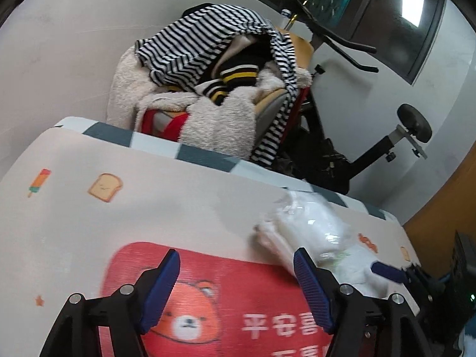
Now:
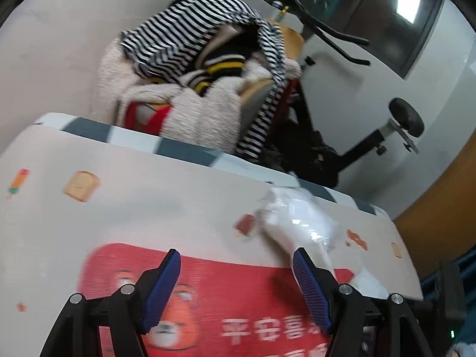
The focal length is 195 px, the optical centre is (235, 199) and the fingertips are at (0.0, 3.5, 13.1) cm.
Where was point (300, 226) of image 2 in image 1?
[315, 227]
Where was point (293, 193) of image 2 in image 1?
[308, 197]
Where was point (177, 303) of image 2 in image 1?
[200, 299]
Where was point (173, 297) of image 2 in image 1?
[196, 293]
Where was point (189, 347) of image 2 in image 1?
[210, 341]
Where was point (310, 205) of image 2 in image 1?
[324, 208]
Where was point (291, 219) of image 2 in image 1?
[307, 220]
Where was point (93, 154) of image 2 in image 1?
[115, 158]
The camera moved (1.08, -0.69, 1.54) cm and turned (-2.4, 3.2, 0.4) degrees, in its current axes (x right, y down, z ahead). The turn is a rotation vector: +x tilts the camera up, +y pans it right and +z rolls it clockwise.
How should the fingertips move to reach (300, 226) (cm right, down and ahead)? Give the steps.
Same point in image 1: (315, 227)
Lens distortion: small
Corrected for the turn = (315, 227) rotated by (2.4, -3.2, -0.4) degrees = (302, 218)
Shift in y = 218 − 226 = -8 px, too small to triangulate
Estimated depth ≈ 20.4 cm
Right of the camera ≈ 7.1 cm
Down from the camera ≈ 3.0 cm
Offset = (right, down, depth) − fingertips = (7.1, 3.0, 20.4) − (0.0, 3.5, 13.1) = (7.1, -0.5, 7.3) cm
Between the fingers? no
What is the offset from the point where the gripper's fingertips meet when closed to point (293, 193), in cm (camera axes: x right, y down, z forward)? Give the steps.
Same point in image 1: (308, 197)
Lens distortion: small
Corrected for the turn = (308, 197) rotated by (2.4, -3.2, -0.4) degrees = (296, 188)
Shift in y = 188 − 193 = -5 px, too small to triangulate
Estimated depth ≈ 23.3 cm
Right of the camera ≈ 7.1 cm
Down from the camera ≈ -0.7 cm
Offset = (right, down, depth) − fingertips = (7.1, -0.7, 23.3) − (0.0, 3.5, 13.1) = (7.1, -4.2, 10.2) cm
Between the fingers? no
